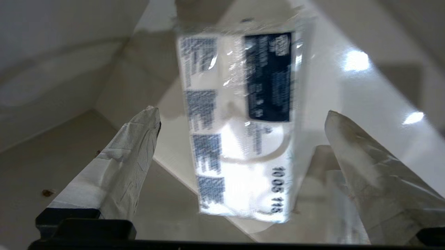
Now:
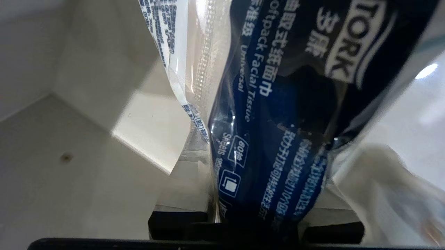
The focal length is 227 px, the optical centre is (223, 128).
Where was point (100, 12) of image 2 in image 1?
[134, 53]
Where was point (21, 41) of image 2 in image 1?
[87, 68]
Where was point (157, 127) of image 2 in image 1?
[166, 136]
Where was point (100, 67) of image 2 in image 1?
[128, 90]
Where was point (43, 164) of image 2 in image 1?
[81, 157]
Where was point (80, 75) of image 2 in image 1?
[113, 96]
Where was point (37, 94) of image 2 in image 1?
[81, 108]
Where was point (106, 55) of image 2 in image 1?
[134, 81]
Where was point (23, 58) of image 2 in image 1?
[85, 79]
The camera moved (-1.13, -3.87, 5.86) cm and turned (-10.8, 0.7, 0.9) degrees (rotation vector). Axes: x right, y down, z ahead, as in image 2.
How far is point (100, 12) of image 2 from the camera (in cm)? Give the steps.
Same point in image 1: (134, 53)
Lens distortion: small
Without the rotation = (134, 53) rotated by (10.8, -0.7, -0.9) degrees = (121, 3)
Shift in x = 121 - 100 = 21 px
Pixels from centre = 121 - 223 = -102 px
Depth = (focal length × move right - pixels from centre × move ahead) / shift = (227 × (-1.13) - (-102) × 5.86) / 21 = (-256.51 - (-597.72)) / 21 = 341.21 / 21 = 16.2 cm
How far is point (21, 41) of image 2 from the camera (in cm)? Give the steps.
Same point in image 1: (87, 68)
Lens distortion: small
Without the rotation = (87, 68) rotated by (10.8, -0.7, -0.9) degrees = (72, 21)
Shift in x = 72 - 21 = 51 px
Pixels from centre = 72 - 223 = -151 px
Depth = (focal length × move right - pixels from centre × move ahead) / shift = (227 × (-1.13) - (-151) × 5.86) / 51 = (-256.51 - (-884.86)) / 51 = 628.35 / 51 = 12.3 cm
